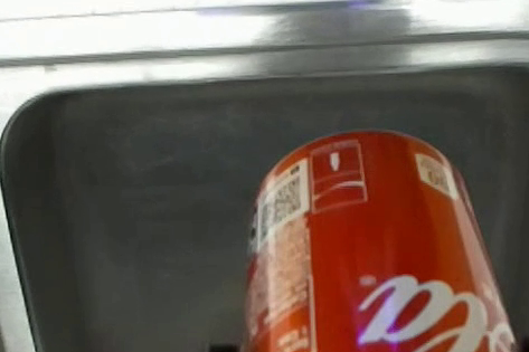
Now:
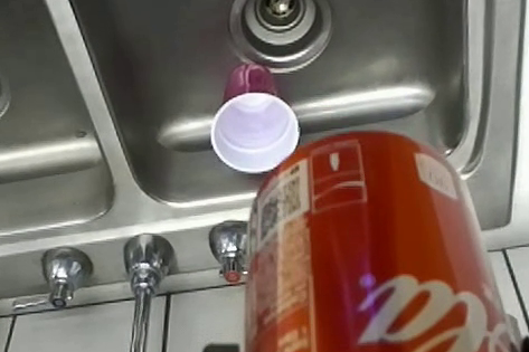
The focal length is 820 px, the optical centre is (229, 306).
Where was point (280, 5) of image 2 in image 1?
hidden
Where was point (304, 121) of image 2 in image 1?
out of view
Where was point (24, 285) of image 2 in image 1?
out of view
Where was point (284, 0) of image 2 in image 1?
hidden
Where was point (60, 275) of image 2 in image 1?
out of view
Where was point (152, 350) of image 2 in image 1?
out of view
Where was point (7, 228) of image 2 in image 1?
out of view
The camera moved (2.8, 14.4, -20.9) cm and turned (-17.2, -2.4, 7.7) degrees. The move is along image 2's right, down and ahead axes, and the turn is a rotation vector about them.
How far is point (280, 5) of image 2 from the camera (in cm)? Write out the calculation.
In image 1: hidden, so can't triangulate
Depth by eye ~ 86.8 cm
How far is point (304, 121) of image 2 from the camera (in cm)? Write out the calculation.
In image 1: out of view, so can't triangulate
Depth by eye ~ 94.6 cm
